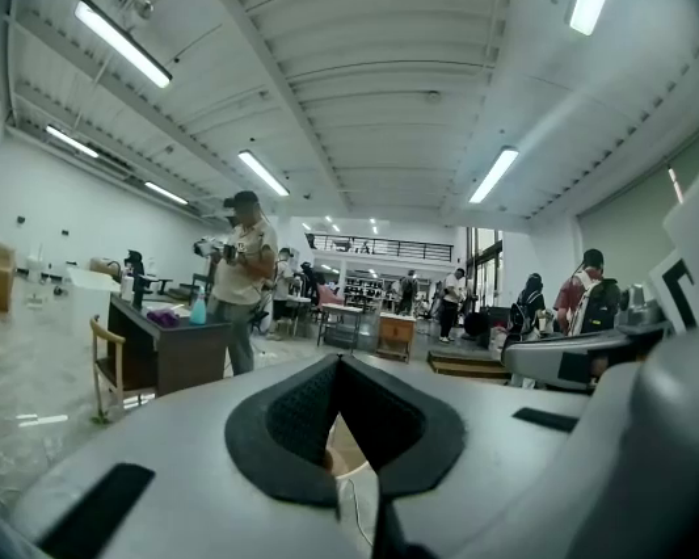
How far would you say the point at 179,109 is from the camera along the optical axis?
137.3cm

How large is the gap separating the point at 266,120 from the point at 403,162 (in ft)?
5.825

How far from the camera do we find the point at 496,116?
1.287 m

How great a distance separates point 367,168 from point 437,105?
132.2cm

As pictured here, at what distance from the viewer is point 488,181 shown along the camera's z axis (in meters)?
1.910

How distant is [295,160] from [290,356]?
281.9 centimetres

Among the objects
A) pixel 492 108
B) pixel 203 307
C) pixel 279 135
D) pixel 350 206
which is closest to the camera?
pixel 203 307

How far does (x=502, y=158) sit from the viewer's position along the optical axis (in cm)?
148.3

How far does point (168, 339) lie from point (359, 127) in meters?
2.430

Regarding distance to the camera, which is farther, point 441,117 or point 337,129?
point 337,129

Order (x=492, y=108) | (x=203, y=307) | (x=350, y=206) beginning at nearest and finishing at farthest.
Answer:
(x=203, y=307) < (x=492, y=108) < (x=350, y=206)

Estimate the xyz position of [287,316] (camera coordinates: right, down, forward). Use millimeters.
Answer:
(-1233, 770, 3883)

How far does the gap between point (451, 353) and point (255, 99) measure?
14.818 ft

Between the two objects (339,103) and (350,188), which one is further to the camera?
(350,188)

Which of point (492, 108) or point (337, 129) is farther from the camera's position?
point (337, 129)

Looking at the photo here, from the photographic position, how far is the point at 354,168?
260.2cm

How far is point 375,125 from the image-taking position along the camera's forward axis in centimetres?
174.2

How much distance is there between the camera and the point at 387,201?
348.7 cm

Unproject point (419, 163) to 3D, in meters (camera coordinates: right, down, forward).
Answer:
(0.933, -1.498, 2.276)

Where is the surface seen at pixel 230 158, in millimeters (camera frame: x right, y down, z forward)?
(-1872, -1889, 2460)

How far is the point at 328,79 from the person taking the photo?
122.0cm

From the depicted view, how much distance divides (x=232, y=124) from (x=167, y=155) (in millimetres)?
1820

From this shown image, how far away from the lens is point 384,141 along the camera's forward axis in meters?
1.973
